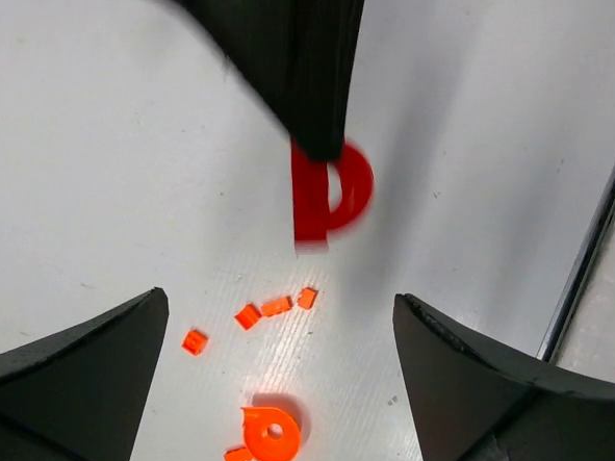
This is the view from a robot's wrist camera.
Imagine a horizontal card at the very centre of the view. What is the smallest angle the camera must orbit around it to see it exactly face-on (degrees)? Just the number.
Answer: 12
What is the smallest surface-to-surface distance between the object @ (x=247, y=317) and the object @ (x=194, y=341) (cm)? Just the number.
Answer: 3.4
